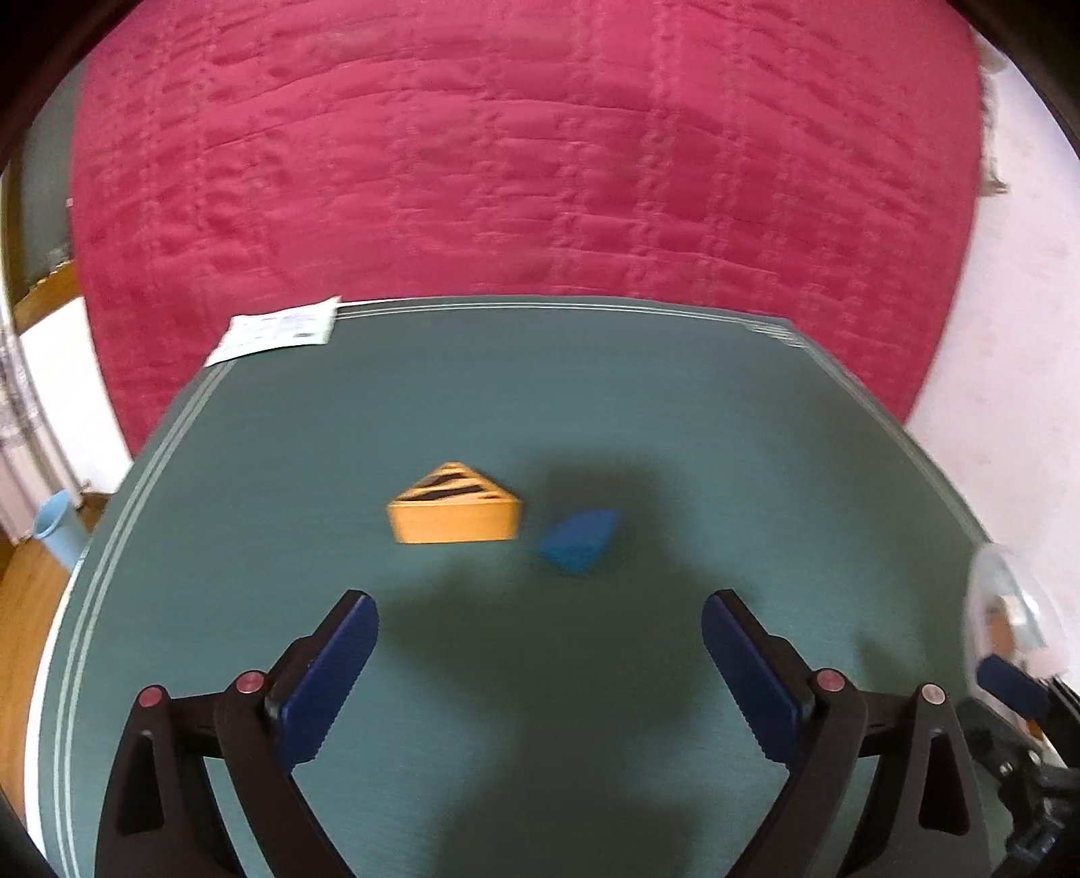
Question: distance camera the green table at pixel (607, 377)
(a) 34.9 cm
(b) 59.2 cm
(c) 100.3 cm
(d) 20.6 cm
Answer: a

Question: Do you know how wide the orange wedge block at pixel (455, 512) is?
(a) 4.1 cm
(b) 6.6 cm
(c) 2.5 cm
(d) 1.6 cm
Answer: a

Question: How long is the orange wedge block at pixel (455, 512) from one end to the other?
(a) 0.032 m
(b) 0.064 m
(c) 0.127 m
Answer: b

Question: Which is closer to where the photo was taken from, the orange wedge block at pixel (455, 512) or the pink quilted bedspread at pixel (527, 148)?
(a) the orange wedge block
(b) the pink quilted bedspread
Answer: a

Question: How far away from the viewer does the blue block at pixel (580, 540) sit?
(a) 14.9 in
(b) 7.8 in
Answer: b

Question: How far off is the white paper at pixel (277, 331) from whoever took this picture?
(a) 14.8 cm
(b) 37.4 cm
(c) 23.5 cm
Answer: b

